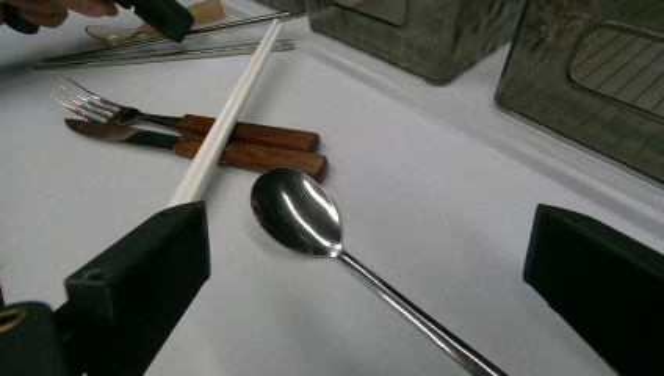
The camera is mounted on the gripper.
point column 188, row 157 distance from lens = 207 mm
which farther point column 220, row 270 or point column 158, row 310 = Point column 220, row 270
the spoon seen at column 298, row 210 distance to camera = 160 mm
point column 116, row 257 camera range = 64 mm
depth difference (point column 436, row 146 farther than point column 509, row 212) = 33 mm
